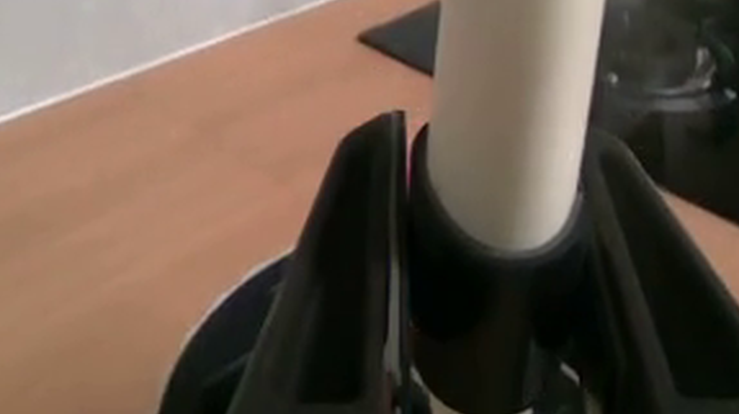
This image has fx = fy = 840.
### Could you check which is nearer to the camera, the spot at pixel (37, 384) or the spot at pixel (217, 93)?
That would be the spot at pixel (37, 384).

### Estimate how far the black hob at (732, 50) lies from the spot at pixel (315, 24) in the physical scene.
Straight line: 36.3 cm.

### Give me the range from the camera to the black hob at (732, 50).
I'd say 69.7 cm.

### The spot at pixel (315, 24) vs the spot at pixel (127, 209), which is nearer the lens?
Pretty sure it's the spot at pixel (127, 209).

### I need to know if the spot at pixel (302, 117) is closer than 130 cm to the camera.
Yes.

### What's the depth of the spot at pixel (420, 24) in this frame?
72.7 cm from the camera.

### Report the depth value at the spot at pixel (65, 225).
It's 50.2 cm away.

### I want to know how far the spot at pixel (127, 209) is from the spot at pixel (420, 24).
Straight line: 32.6 cm.

